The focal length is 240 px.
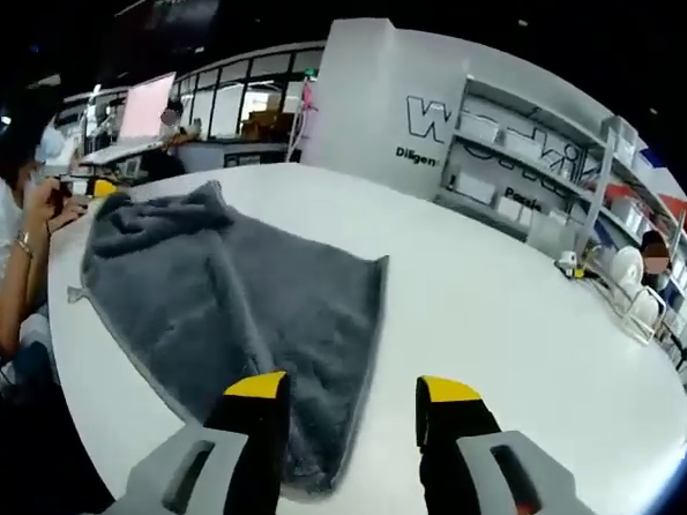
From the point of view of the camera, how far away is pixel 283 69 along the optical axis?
10.274 feet

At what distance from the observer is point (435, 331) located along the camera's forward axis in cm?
26.5

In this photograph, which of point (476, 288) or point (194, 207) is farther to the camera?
point (476, 288)

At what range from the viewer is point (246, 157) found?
89.73 inches

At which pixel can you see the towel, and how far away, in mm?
(253, 290), 265 mm

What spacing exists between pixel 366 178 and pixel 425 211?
2.09 metres

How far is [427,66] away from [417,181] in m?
1.43

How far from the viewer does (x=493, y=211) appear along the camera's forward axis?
192.6 cm

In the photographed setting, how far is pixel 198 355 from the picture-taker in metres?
0.17

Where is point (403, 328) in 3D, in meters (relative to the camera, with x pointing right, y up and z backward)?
(0.068, -0.080, -0.262)

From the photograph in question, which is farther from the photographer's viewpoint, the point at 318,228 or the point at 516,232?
the point at 516,232

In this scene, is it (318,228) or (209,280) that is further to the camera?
(318,228)

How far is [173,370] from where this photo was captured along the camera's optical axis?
0.15m

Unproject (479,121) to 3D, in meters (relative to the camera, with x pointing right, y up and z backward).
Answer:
(1.285, 1.305, -1.795)

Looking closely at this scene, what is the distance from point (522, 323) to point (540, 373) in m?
0.11

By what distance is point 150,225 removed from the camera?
29.1 centimetres

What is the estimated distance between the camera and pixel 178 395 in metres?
0.13

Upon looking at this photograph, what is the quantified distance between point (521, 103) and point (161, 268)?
2.66 m
